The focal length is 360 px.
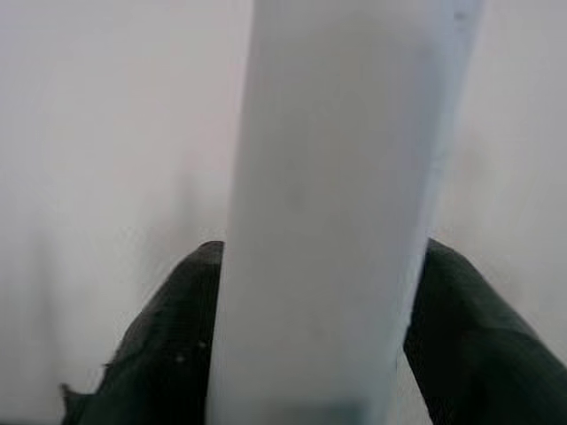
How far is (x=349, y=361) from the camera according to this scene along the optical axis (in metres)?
0.060

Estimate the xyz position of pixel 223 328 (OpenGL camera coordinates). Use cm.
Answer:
(-1.0, -2.0, -6.1)

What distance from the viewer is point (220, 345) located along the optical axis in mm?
62

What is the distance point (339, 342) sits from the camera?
58 mm

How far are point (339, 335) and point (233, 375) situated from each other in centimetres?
1.9

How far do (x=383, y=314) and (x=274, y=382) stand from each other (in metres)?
0.021

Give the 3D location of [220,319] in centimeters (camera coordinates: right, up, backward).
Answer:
(-1.1, -1.9, -6.2)

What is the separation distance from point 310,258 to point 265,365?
18 mm

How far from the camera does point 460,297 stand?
64 millimetres

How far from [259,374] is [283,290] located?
0.57 inches

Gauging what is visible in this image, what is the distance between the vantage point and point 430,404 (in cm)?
6.9

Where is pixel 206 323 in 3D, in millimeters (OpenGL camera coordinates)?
(-14, -20, -64)

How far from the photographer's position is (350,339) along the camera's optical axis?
0.059 m

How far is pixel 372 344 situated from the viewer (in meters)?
0.062

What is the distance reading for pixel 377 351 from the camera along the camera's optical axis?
0.063 metres

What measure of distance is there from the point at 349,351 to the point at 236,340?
1.9 cm

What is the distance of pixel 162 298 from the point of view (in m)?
0.066
